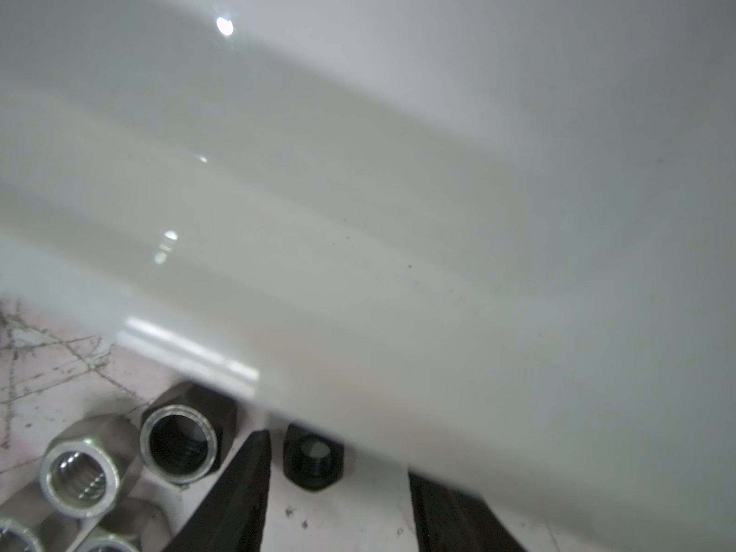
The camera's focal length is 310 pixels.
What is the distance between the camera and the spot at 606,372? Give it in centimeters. I'd say 10.5 centimeters.
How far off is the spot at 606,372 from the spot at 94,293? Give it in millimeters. Straight line: 160 millimeters.
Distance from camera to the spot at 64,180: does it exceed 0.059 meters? Yes.
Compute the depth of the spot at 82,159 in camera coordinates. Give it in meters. Roughly 0.082 meters.
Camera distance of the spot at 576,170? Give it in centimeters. That's 9.6 centimeters.
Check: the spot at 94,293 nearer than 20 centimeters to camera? Yes.
